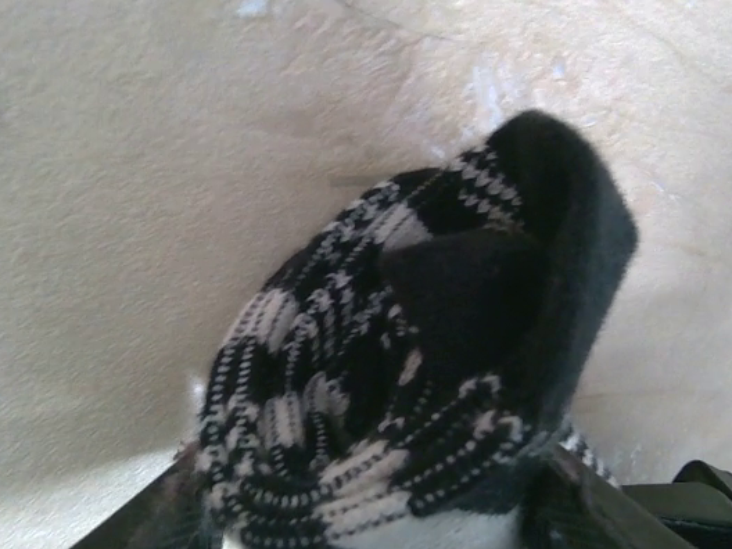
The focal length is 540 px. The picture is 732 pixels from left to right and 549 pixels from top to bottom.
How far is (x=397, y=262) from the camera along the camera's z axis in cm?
7.9

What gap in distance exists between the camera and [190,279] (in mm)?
96

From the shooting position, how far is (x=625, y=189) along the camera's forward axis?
140mm

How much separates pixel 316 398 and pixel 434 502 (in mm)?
26

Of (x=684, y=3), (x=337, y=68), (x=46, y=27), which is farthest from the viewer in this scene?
(x=684, y=3)

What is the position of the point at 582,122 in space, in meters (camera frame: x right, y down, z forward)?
(0.051, -0.036, 0.127)

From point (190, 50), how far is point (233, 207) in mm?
26

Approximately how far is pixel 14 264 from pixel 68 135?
22mm

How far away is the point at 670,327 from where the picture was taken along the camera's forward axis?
0.17m

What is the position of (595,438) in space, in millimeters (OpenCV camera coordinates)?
(72, 51, 168)

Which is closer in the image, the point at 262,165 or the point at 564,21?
the point at 262,165

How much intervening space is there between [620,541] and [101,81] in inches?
3.68

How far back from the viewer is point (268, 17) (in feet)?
0.29

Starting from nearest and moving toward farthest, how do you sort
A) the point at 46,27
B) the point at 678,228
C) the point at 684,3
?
the point at 46,27 → the point at 684,3 → the point at 678,228

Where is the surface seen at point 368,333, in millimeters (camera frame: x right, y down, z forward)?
(0, 9, 84)

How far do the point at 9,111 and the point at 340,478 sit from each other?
70 millimetres

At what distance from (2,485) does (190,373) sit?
0.04 m

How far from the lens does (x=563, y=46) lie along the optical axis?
0.12 meters

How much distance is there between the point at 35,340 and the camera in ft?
0.29

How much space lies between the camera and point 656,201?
0.483ft

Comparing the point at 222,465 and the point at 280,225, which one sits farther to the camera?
the point at 280,225

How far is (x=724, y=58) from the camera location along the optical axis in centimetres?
14.3

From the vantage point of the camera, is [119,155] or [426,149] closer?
[119,155]
